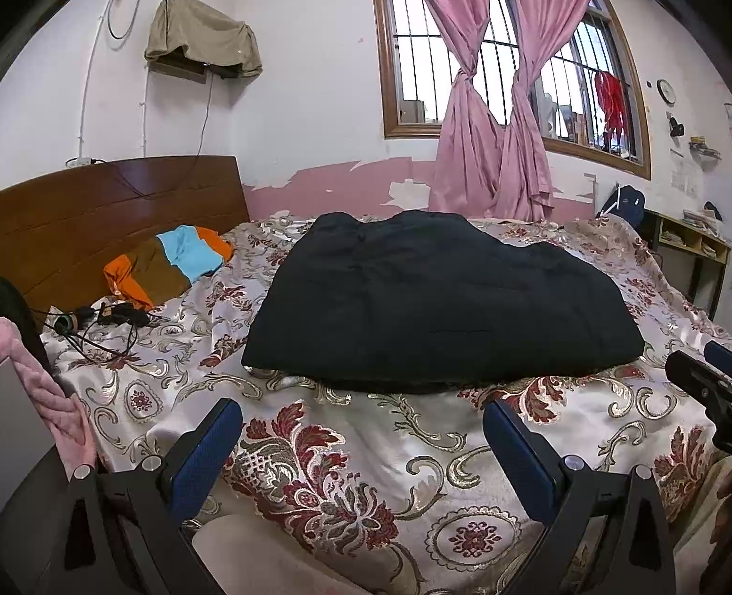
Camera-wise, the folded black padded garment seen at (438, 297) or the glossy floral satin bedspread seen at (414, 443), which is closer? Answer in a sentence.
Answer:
Between the folded black padded garment seen at (438, 297) and the glossy floral satin bedspread seen at (414, 443), the one more in the foreground is the glossy floral satin bedspread.
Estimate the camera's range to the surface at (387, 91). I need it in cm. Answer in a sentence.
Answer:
The surface at (387, 91) sits 129.5 centimeters from the camera.
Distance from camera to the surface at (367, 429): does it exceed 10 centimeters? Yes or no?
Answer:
yes
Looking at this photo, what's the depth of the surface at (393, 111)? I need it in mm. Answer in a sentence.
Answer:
Measured from the camera, the surface at (393, 111) is 1337 millimeters away.
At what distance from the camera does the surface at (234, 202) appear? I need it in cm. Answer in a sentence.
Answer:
The surface at (234, 202) lies at roughly 149.4 centimeters from the camera.
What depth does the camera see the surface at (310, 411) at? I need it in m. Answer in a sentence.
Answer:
The z-distance from the camera to the surface at (310, 411) is 0.248 meters.
